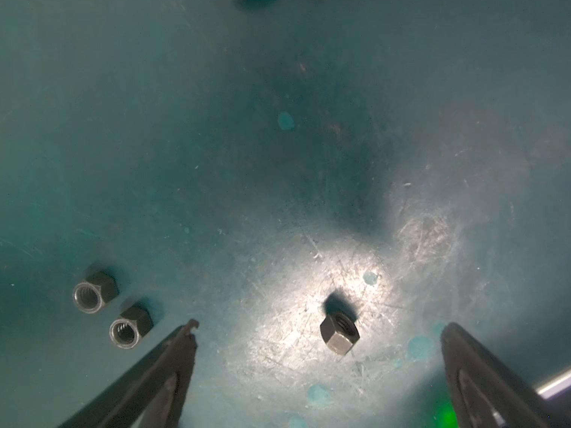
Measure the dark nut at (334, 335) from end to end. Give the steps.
Physical span ≈ 2.1 cm
Opposite edges: (327, 345), (349, 318)
Span in the image = sqrt((349 - 327)^2 + (345 - 318)^2) = 35 px
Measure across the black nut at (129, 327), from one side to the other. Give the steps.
Physical span ≈ 2.0 cm
Opposite edges: (119, 317), (141, 338)
Span in the image = sqrt((141 - 119)^2 + (338 - 317)^2) = 30 px
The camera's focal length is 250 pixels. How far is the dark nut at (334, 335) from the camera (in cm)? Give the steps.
Depth = focal length * physical span / span in the image = 250 * 2.1 / 35 = 15.0 cm
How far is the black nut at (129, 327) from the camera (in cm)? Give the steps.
Depth = focal length * physical span / span in the image = 250 * 2.0 / 30 = 16.7 cm
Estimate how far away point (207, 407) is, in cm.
18.3
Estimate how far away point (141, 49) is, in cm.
14.9
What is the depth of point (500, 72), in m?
0.135
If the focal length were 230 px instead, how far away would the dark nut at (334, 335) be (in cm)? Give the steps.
Depth = focal length * physical span / span in the image = 230 * 2.1 / 35 = 13.8 cm
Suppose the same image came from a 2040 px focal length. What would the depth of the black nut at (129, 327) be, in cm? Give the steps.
Depth = focal length * physical span / span in the image = 2040 * 2.0 / 30 = 136.0 cm
